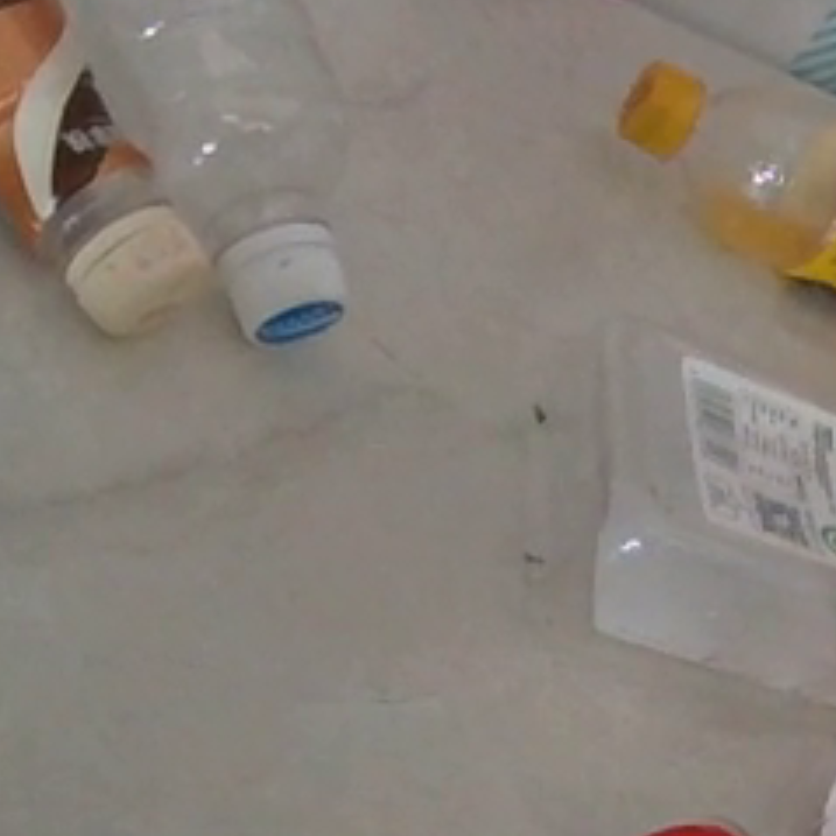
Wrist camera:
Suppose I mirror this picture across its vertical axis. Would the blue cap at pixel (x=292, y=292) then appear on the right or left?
right

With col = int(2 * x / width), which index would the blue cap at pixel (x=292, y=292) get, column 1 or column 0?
column 0

